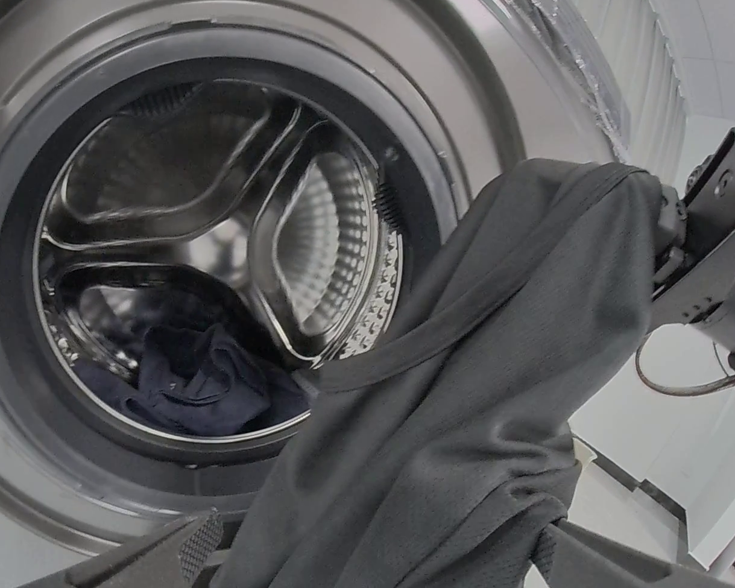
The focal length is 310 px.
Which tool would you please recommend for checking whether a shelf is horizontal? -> A spirit level.
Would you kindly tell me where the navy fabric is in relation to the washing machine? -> The navy fabric is lying in the bottom of the washing machine's drum.
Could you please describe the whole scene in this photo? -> A front-loading washing machine stands open, showing its shiny metal drum with some dark navy fabric inside. In the foreground, a dark grey piece of fabric is held up by a black robotic gripper on the right. The tips of another gripper show along the bottom edge, and there is a pale curtain in the background.
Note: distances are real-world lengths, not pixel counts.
Tell me how far it is between the point at (201, 225) and the point at (250, 144). A rough figure will do. -> Just about 5 inches.
How far are the steel drum at pixel (312, 230) and the point at (625, 399) from each other? A rough figure will do. -> Roughly 90 inches.
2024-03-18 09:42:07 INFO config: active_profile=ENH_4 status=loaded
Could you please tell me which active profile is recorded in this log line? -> ENH_4
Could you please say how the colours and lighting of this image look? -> Muted colours with soft, even lighting.
